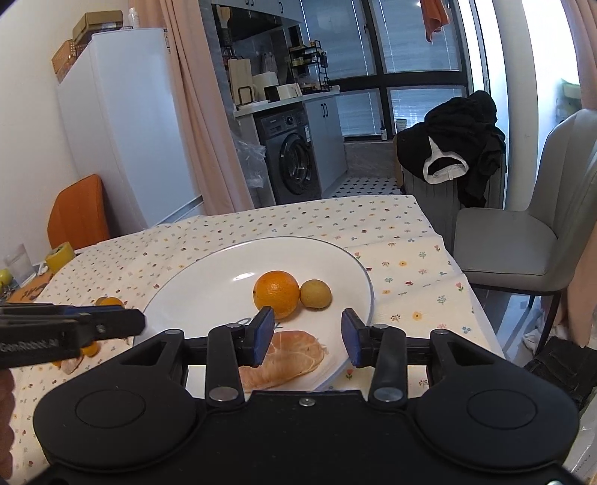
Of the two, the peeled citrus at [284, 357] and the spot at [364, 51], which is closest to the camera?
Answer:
The peeled citrus at [284, 357], I think.
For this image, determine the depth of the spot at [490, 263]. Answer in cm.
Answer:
The spot at [490, 263] sits about 67.0 cm away.
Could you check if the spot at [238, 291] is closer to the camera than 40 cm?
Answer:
yes
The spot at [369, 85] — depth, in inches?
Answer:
Depth: 90.3 in.
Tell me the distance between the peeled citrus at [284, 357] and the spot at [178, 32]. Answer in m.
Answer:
Approximately 1.388 m.
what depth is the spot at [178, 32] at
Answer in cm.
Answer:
I'd say 92.1 cm.
